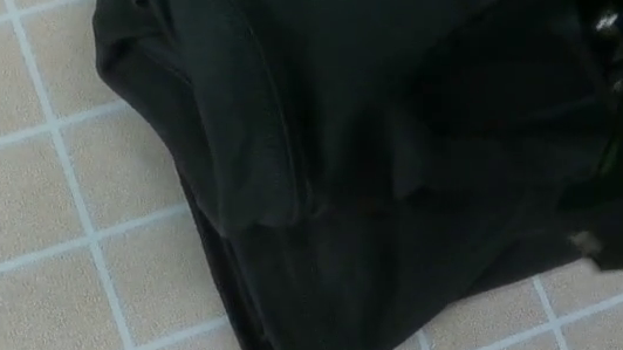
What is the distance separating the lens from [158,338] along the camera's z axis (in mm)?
338

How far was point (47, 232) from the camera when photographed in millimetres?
337

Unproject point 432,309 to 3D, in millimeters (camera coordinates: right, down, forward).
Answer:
(40, 45, 351)

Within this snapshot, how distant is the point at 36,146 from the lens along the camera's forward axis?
342 millimetres

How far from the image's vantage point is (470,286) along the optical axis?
0.364m

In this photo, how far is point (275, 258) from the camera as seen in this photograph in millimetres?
340

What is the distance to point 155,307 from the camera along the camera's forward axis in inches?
13.37

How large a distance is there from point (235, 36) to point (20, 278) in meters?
0.106

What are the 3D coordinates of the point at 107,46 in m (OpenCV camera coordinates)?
(-0.064, -0.040, 0.332)

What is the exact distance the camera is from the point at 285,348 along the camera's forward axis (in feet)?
1.107

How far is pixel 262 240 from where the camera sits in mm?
339

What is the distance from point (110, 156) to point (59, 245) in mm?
34

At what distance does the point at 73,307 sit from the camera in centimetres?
33.4

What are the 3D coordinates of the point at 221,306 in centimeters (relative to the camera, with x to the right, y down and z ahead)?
(-2.9, 4.3, 34.5)
